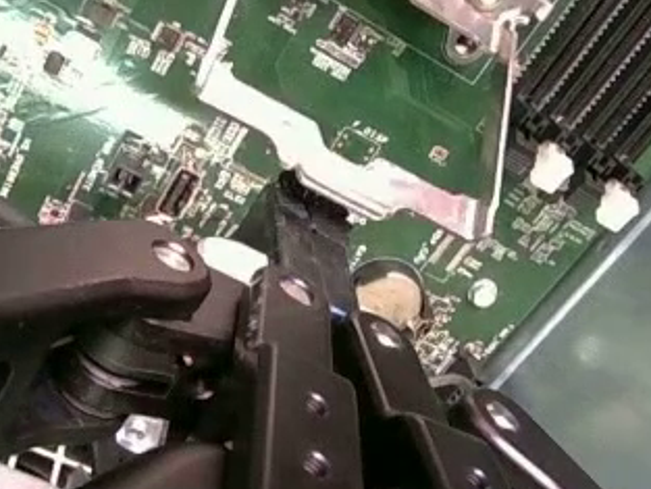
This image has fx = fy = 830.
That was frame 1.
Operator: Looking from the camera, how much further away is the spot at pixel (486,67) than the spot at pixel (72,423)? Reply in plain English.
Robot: Around 0.097 metres deeper.
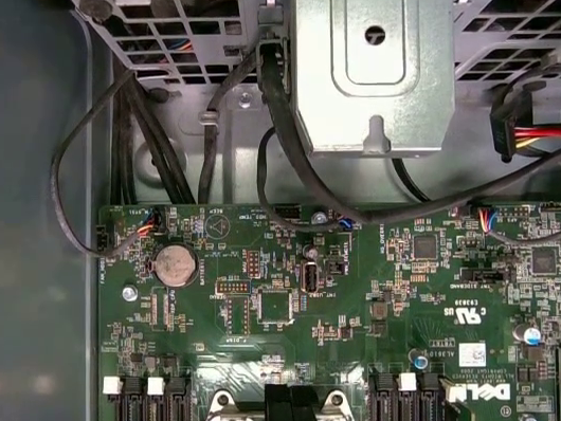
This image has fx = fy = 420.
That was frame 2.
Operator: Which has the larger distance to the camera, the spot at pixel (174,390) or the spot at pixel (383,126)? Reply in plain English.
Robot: It would be the spot at pixel (174,390).
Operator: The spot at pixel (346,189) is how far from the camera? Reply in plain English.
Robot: Its depth is about 0.224 metres.
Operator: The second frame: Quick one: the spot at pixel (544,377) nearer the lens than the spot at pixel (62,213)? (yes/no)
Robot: No.
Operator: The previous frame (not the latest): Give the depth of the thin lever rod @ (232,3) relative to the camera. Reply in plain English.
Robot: It's roughly 0.179 metres from the lens.
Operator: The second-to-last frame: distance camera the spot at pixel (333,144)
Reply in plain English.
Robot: The depth is 0.206 metres.
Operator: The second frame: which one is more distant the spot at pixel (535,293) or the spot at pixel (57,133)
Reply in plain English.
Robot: The spot at pixel (535,293) is further.
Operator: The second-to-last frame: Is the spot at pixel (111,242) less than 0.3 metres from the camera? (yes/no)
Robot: Yes.
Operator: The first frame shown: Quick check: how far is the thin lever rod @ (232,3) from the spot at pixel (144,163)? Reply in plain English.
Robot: Estimated: 0.046 metres.
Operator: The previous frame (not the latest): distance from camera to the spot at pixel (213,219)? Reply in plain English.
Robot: Looks like 0.212 metres.
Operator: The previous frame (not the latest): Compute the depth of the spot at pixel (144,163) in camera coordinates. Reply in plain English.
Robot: I'd say 0.202 metres.
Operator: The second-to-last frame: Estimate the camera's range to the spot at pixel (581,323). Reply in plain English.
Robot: It's about 0.223 metres away.
